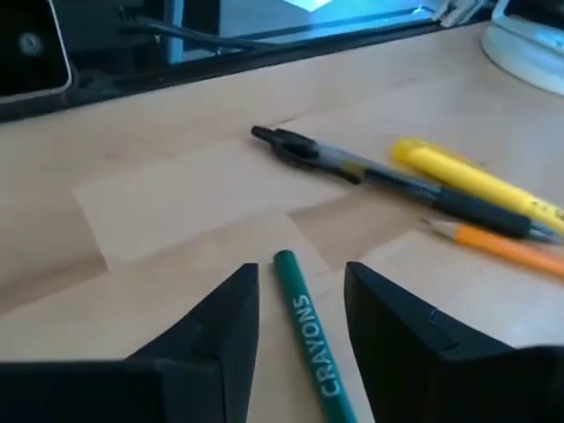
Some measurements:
Q1. From the camera's view, would pushing the black pen at 301,152 on its left side make it slide toward the orange pencil at 468,235?
A1. yes

Q2. Sweeping across the picture rightward, which of the black pen at 301,152 or the orange pencil at 468,235 gets touched last?
A2. the orange pencil

Q3. Calling sorted(objects, key=lambda o: o.y) on pixel coordinates with y pointing down, which is last, the orange pencil at 468,235 or the black pen at 301,152?
A3. the orange pencil

